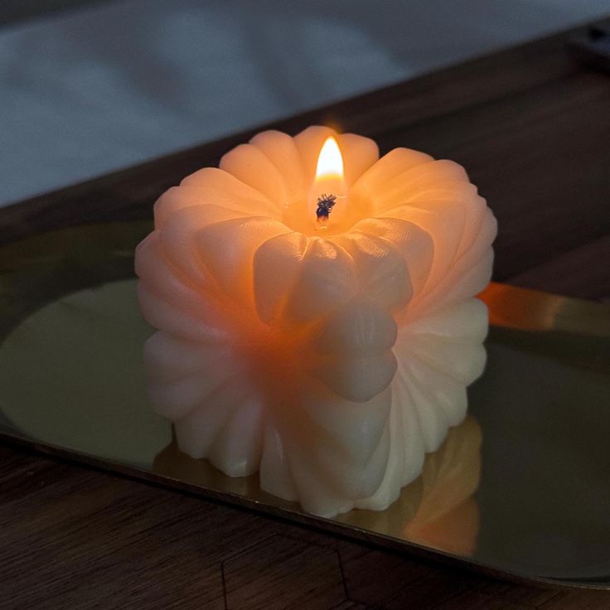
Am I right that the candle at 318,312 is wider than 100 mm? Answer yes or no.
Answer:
No
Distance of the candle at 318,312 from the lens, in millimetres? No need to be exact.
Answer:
About 322 mm
